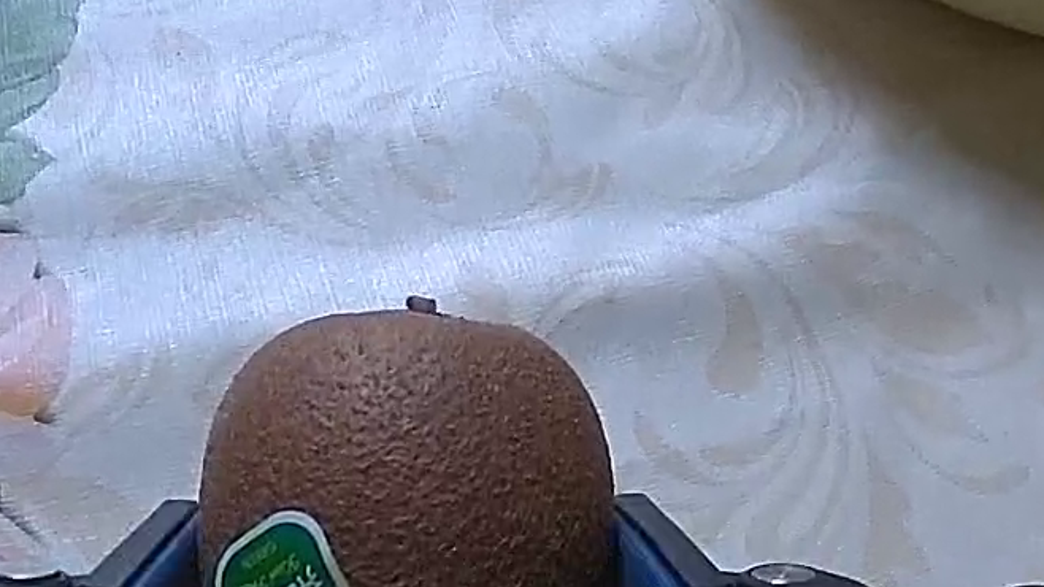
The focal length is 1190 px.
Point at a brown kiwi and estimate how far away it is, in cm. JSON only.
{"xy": [406, 552], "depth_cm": 12.0}
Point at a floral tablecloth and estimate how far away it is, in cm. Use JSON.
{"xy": [406, 37], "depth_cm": 22.2}
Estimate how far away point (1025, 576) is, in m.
0.161
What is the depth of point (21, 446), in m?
0.172
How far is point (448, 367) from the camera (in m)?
0.131
